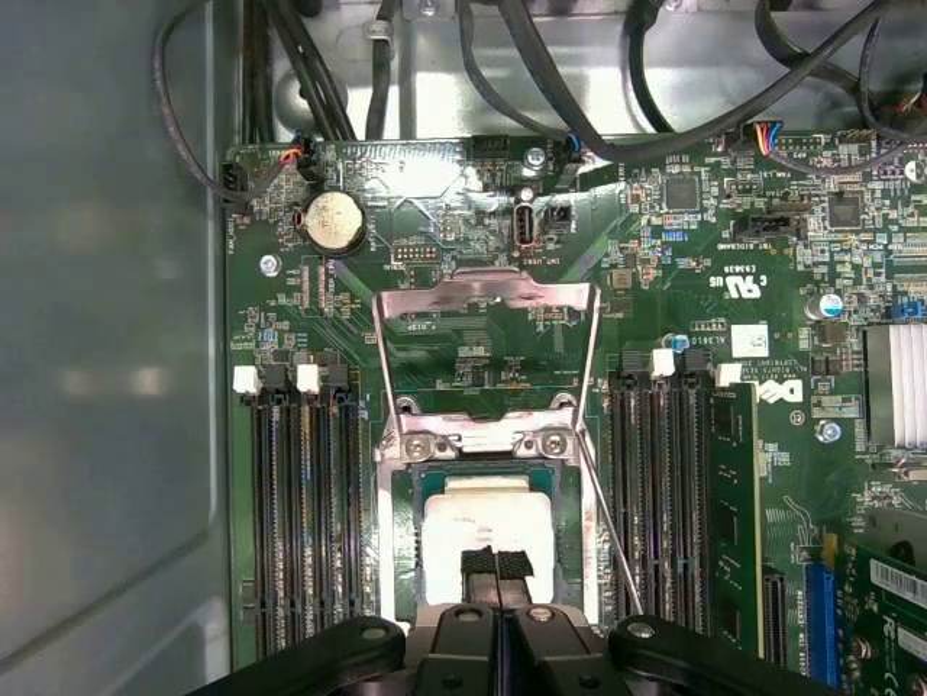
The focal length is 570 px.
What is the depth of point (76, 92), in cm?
12.8
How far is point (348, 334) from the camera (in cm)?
20.3
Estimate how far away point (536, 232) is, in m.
0.202
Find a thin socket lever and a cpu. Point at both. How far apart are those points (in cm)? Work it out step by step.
Thin socket lever: at (613, 535), depth ≈ 20.0 cm
Cpu: at (480, 525), depth ≈ 19.3 cm
Gap across the image ≈ 4.7 cm
Depth gap = 20.0 - 19.3 = 0.7 cm
Total distance = √(gap across the image² + depth gap²) = √(4.7² + 0.7²) = 4.8 cm
